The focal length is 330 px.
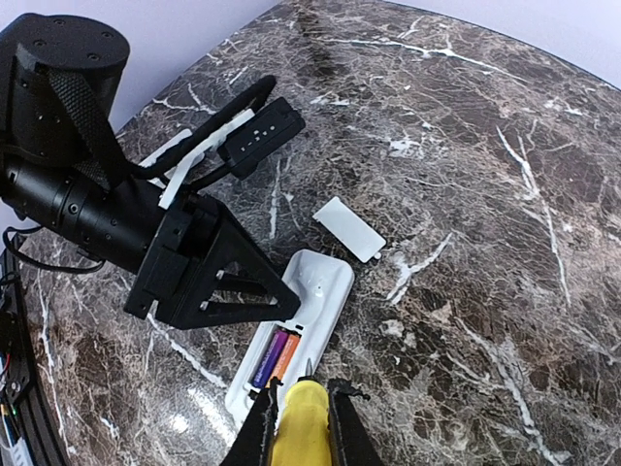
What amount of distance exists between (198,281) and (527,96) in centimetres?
34.3

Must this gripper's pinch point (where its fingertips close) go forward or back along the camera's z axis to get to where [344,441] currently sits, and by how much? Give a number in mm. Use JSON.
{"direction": "back", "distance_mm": 31}

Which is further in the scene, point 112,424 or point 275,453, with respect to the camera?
point 112,424

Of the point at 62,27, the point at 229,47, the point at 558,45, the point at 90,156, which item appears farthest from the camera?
the point at 229,47

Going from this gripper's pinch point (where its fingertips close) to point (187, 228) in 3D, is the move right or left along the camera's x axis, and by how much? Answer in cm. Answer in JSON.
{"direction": "left", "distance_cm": 5.9}

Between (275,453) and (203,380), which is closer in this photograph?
(275,453)

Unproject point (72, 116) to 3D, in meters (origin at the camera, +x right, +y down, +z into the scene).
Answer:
(-0.097, -0.050, 0.112)

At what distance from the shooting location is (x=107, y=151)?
13.8 cm

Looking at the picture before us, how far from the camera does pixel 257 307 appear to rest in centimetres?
19.6

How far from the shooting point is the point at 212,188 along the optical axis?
328mm

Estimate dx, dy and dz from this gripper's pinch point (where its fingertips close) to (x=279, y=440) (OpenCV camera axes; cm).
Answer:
(-0.5, -0.5, -2.8)

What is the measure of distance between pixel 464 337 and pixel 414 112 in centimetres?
21.2

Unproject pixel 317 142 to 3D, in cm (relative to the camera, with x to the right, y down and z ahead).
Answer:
(1.6, -8.9, 31.4)

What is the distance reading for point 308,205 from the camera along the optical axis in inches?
11.16

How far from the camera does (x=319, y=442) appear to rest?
6.4 centimetres

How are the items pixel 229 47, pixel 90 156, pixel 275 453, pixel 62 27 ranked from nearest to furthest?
pixel 275 453
pixel 62 27
pixel 90 156
pixel 229 47

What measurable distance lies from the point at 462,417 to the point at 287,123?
0.690 feet

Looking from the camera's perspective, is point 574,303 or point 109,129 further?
point 574,303

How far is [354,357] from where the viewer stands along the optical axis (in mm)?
214

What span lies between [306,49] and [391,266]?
0.324 m

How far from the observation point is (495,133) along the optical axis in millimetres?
259

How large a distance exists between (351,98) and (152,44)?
35.3 cm

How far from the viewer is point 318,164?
0.986 ft

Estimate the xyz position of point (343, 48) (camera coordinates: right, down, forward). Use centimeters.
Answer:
(5.5, -23.9, 38.1)

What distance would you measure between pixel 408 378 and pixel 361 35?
40.7 cm

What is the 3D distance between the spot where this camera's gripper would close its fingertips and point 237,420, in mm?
156

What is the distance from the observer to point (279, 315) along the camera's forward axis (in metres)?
0.204
